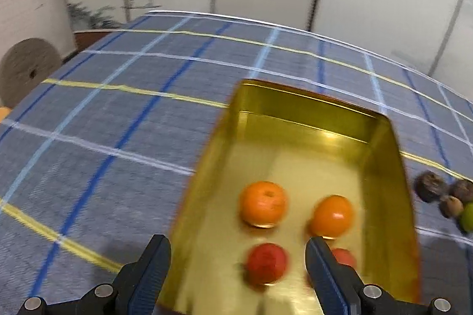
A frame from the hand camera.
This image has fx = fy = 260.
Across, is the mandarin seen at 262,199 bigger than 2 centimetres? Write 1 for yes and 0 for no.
1
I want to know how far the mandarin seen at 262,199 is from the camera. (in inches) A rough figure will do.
around 8 inches
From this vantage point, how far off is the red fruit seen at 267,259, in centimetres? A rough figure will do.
around 17 centimetres
